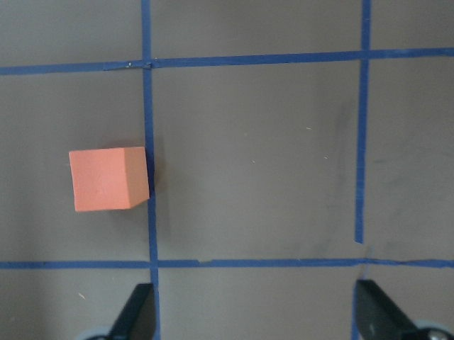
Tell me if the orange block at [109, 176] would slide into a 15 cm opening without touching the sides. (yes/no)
yes
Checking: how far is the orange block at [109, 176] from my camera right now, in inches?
13.0 in
